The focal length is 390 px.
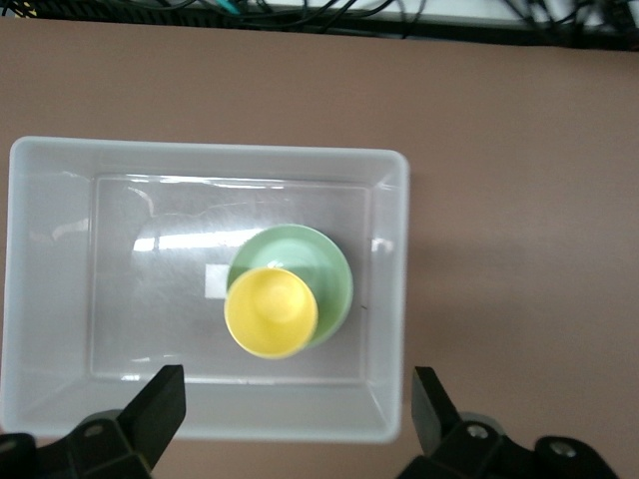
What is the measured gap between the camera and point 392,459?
0.41m

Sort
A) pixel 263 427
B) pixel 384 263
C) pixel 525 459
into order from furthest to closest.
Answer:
pixel 384 263 → pixel 263 427 → pixel 525 459

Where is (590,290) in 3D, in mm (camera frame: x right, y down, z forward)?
(299, 52, 427)

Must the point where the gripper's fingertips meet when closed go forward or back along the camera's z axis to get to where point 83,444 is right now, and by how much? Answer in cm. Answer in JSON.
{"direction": "back", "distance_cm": 6.5}

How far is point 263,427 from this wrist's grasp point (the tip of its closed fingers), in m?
0.19

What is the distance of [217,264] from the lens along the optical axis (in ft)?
1.35

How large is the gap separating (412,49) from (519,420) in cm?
42.6

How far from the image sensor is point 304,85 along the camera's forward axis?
0.42 meters

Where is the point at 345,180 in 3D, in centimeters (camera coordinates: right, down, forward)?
(2.5, -6.7, 41.0)

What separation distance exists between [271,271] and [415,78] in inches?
10.55

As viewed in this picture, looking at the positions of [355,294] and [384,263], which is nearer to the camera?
[384,263]

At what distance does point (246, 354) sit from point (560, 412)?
0.35 metres

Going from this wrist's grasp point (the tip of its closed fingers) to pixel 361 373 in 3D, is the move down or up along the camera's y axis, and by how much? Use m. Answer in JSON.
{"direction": "down", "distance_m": 0.078}

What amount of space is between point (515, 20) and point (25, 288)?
0.56 m

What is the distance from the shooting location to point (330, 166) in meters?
0.36

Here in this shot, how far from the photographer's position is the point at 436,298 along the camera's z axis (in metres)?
0.42

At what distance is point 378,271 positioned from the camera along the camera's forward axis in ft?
1.27

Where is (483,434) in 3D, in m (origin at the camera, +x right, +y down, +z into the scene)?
(0.043, 0.051, 0.102)

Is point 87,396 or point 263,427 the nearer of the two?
point 263,427

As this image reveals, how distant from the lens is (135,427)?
115mm

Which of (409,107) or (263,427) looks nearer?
(263,427)

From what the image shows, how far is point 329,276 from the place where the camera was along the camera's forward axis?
41.3 cm

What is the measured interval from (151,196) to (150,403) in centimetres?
33.1

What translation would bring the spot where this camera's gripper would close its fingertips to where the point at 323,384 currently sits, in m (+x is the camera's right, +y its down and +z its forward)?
(0.012, 0.089, 0.250)

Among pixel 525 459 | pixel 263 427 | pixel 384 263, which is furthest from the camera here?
pixel 384 263

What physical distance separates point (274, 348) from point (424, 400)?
0.23 m

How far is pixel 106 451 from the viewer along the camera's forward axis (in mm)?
95
